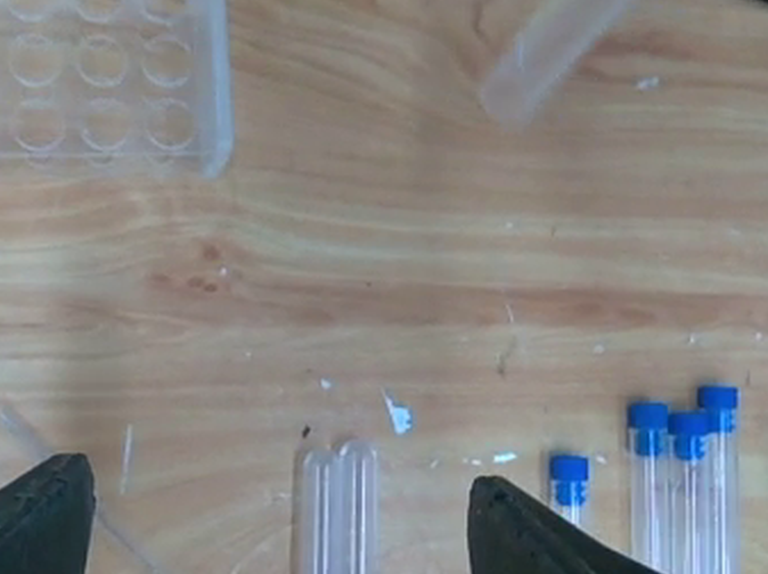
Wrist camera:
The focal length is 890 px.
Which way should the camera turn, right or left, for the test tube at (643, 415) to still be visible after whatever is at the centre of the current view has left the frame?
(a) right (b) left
a
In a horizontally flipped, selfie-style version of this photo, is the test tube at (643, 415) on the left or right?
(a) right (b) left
b
